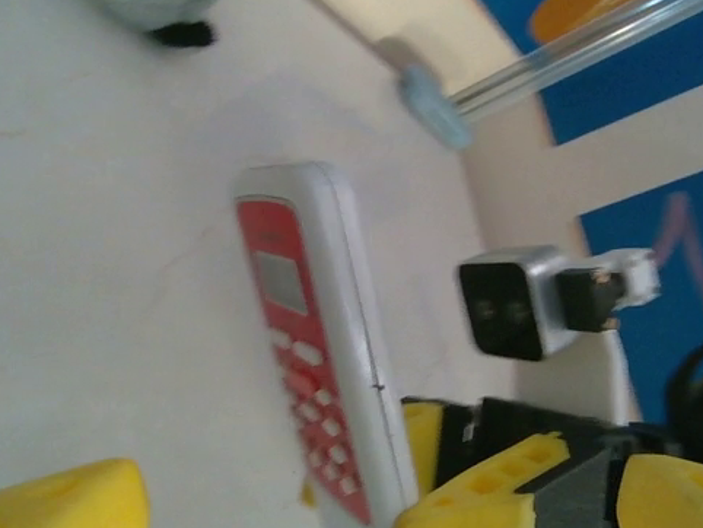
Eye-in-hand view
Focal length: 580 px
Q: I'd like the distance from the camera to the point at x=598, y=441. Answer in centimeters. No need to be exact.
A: 18 cm
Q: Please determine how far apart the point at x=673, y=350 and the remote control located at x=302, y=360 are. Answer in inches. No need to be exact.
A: 27 in
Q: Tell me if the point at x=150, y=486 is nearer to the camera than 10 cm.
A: no
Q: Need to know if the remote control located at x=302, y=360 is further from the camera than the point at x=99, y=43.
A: no
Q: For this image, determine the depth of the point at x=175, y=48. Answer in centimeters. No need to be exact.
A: 41 cm
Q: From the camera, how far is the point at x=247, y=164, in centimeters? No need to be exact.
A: 43 cm
